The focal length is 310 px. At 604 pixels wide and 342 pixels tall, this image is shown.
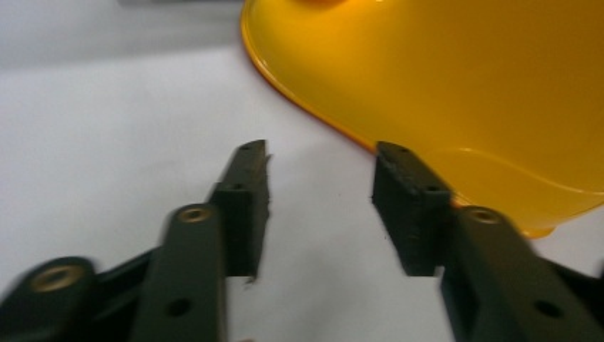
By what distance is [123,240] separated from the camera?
117 mm

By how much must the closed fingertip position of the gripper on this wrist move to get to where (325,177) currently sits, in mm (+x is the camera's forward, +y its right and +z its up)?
(48, 7, -8)

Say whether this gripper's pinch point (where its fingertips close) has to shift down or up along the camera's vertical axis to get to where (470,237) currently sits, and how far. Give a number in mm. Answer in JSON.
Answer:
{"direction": "down", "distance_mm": 19}

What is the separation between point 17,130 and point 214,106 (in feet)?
0.26

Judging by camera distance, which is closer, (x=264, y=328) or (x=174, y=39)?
(x=264, y=328)

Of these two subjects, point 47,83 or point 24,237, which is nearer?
point 24,237

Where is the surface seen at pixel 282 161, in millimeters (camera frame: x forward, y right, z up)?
(153, -10, 5)

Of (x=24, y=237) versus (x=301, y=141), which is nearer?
(x=24, y=237)

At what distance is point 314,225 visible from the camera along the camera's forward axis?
14.2 cm

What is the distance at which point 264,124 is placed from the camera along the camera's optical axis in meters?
0.16

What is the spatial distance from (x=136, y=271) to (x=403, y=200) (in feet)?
0.23

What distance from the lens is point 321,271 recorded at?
0.13 m

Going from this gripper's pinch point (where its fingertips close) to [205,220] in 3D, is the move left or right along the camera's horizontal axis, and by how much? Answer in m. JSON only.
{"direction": "left", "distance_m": 0.027}

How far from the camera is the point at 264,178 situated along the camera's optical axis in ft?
0.31

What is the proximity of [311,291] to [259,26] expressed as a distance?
14.1 centimetres

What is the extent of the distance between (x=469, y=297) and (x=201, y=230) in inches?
2.38

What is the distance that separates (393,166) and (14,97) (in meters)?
0.16

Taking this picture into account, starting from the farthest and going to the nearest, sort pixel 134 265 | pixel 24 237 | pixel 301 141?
pixel 301 141 → pixel 24 237 → pixel 134 265

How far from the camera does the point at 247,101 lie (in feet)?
0.54

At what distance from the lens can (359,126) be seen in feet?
0.54

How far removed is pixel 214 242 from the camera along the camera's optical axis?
6.5cm

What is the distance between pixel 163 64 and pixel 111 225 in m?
0.09

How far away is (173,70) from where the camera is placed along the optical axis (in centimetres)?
15.9

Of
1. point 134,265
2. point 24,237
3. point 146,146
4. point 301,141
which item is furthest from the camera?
point 301,141

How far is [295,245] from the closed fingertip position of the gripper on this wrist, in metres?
0.05

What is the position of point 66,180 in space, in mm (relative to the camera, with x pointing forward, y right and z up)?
(121, -93, -4)

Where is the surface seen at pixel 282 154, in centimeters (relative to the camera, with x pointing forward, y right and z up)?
(15.5, -1.0, 0.8)
